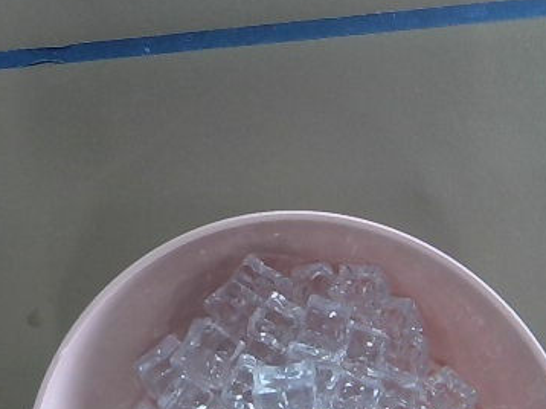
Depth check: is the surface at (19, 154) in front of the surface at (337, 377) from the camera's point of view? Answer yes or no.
No

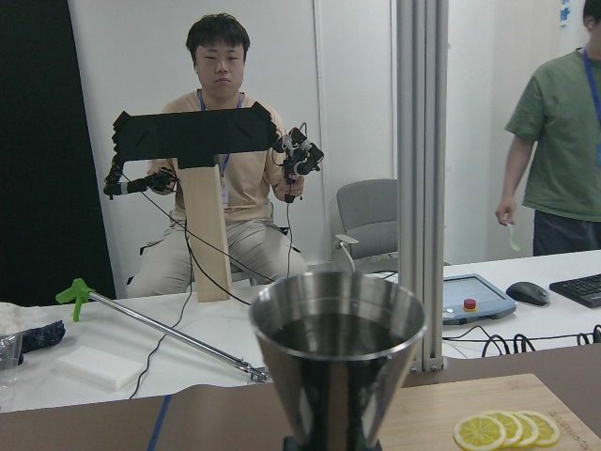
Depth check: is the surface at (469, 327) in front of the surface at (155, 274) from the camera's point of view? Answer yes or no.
Yes

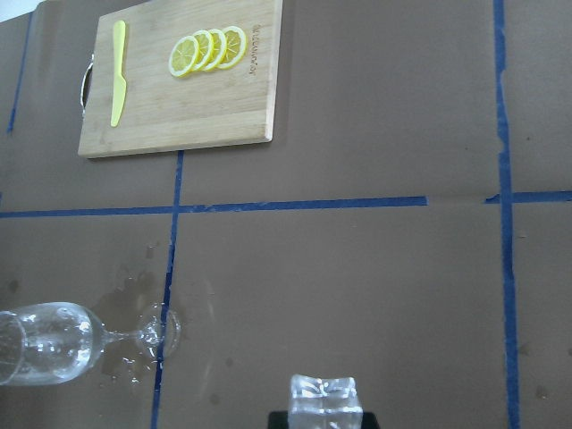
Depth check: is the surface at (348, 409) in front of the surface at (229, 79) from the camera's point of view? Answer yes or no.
Yes

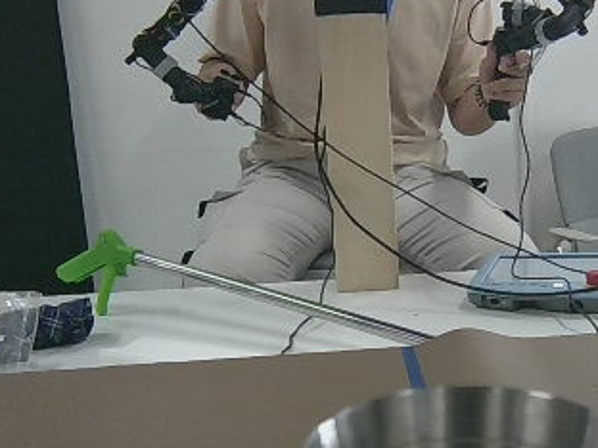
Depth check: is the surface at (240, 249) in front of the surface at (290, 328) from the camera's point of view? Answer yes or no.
No

